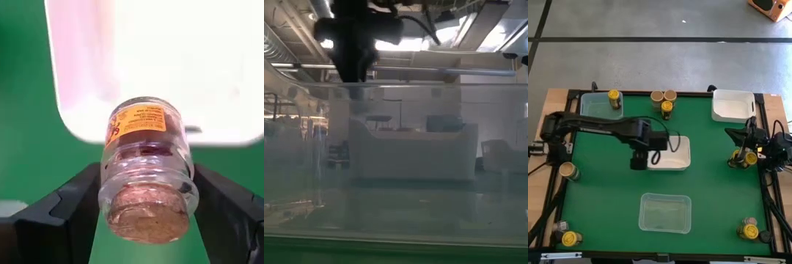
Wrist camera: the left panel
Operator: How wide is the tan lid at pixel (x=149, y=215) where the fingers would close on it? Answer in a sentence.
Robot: A gripper closing on the tan lid at pixel (x=149, y=215) needs an opening of about 26 mm.
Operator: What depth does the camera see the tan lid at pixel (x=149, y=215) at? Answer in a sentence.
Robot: The distance from the camera to the tan lid at pixel (x=149, y=215) is 79 mm.
